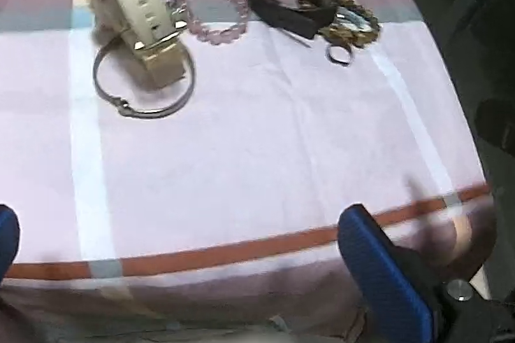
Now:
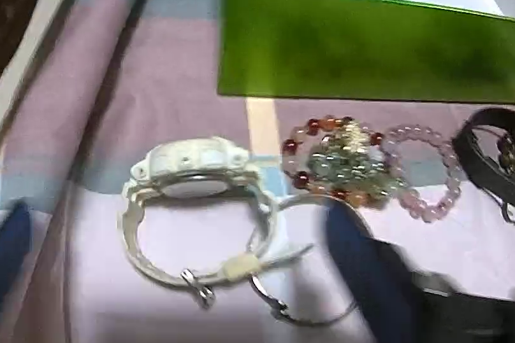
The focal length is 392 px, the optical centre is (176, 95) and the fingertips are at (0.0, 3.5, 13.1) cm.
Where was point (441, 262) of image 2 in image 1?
[228, 70]
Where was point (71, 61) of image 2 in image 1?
out of view
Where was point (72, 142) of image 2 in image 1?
out of view
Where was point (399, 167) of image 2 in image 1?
[191, 9]
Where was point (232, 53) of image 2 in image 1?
out of view
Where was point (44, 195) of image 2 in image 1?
out of view
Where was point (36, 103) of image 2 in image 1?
out of view
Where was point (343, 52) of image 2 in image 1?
out of view
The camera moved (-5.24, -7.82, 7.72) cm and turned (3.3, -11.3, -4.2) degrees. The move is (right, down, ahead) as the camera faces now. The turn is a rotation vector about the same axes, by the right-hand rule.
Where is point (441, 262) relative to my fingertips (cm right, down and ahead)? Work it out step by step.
In image 1: (228, 70)
Lens distortion: too large to triangulate
Depth ≈ 14.6 cm
Right of the camera ≈ 13.0 cm
Down from the camera ≈ 8.2 cm
From the fingertips = (right, down, depth) - fingertips = (13.0, 8.2, 14.6) - (0.0, 3.5, 13.1) = (13.0, 4.7, 1.5) cm
Is that point where the fingertips would close? no
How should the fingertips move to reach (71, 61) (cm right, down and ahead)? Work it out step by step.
In image 1: out of view, so can't triangulate
Depth ≈ 18.2 cm
Right of the camera = (x - centre x) × depth / focal length = (71 - 176) × 18.2 / 392 = -4.9 cm
Down from the camera = (y - centre y) × depth / focal length = (61 - 95) × 18.2 / 392 = -1.6 cm
From the fingertips = (right, down, depth) - fingertips = (-4.9, -1.6, 18.2) - (0.0, 3.5, 13.1) = (-4.9, -5.1, 5.1) cm
Is that point where the fingertips would close? no
